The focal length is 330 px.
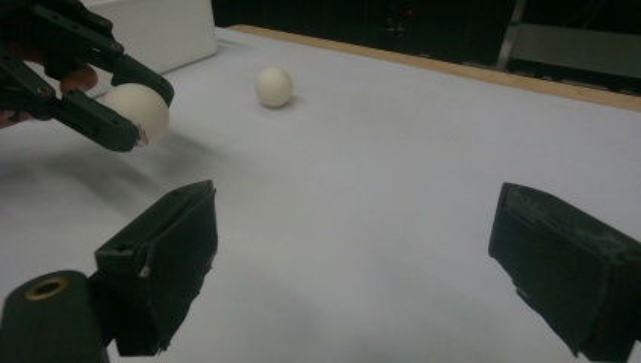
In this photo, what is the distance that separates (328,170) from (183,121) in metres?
0.172

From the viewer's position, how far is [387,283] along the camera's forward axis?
0.604ft

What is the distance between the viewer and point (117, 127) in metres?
0.183

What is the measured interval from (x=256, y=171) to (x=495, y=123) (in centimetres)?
23.1

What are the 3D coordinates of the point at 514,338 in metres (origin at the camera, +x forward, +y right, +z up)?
(0.158, 0.094, -0.076)

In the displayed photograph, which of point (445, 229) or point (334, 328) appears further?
point (445, 229)

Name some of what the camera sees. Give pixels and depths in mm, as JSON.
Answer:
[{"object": "long white tray", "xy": [162, 29], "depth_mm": 410}, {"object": "held ball", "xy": [136, 108], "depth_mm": 199}]

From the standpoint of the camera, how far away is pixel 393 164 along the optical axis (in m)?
0.270

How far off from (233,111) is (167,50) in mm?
161

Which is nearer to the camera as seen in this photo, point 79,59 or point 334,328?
point 334,328

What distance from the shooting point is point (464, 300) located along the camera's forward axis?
17.4 cm

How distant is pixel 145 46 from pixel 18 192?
9.04 inches

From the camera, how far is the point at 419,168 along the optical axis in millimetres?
264

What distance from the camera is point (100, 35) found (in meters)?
0.217

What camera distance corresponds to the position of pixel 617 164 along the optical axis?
0.258m

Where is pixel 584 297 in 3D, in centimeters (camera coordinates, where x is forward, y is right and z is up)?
(6.0, 4.9, -2.2)

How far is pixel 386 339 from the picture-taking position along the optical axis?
16.0 centimetres

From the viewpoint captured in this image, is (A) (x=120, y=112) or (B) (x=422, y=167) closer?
(A) (x=120, y=112)
